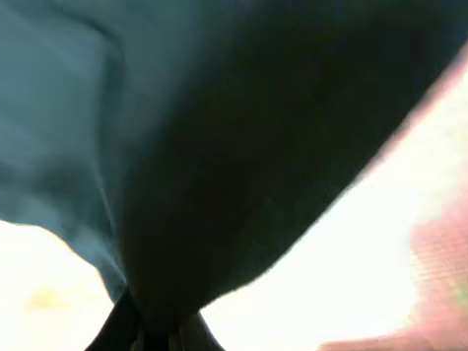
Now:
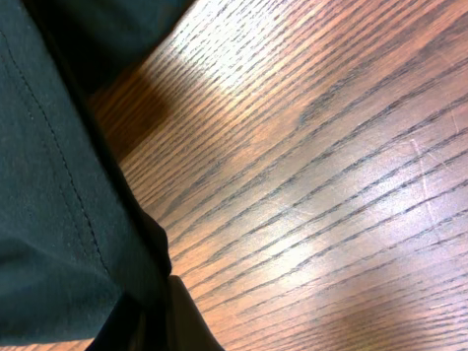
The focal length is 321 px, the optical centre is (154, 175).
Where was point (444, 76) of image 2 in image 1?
out of view
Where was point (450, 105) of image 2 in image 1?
out of view
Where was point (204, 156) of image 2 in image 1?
out of view
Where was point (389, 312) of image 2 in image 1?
out of view
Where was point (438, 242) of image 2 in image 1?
out of view
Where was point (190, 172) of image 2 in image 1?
out of view
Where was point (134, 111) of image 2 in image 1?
out of view
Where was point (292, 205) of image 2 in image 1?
out of view
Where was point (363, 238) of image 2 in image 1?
out of view
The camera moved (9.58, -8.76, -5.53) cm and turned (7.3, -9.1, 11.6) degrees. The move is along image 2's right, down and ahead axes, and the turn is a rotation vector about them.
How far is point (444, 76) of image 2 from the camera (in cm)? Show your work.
Match in image 1: out of view, so can't triangulate
Depth ~ 11.6 cm
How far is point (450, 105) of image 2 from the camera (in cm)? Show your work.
Match in image 1: out of view, so can't triangulate
Depth ~ 11.8 cm
